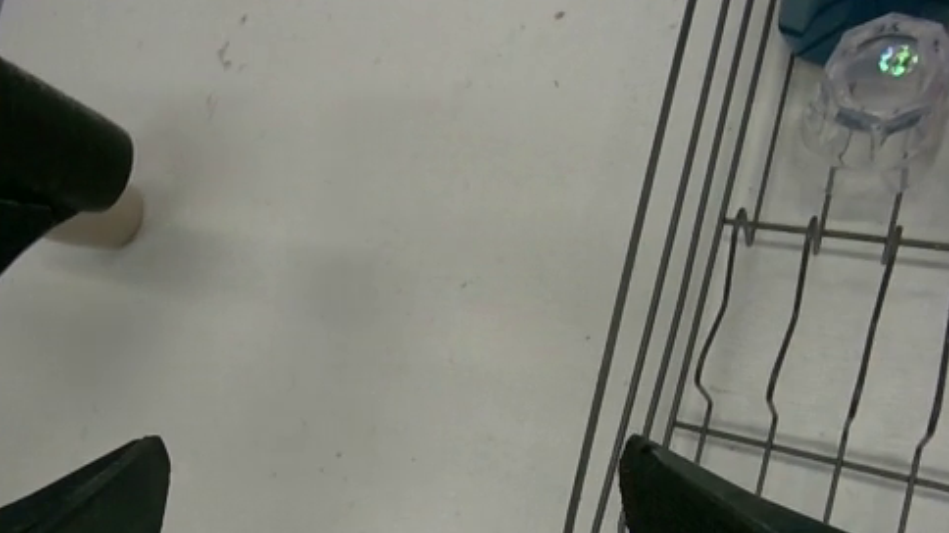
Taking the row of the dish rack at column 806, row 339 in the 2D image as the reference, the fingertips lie below it.
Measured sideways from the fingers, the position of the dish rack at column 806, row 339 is 8.4 inches to the right.
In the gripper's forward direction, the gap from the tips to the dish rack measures 6.7 inches.
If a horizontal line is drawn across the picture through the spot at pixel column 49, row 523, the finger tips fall above it.
